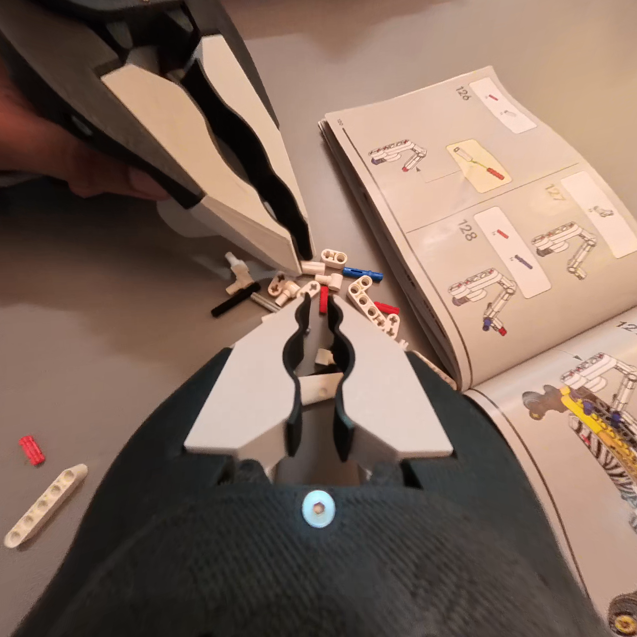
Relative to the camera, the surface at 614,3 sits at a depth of 21.8 centimeters.
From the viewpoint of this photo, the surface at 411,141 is 17.0 centimeters away.
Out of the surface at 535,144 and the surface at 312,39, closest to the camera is the surface at 535,144.
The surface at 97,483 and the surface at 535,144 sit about 31.0 centimeters from each other.
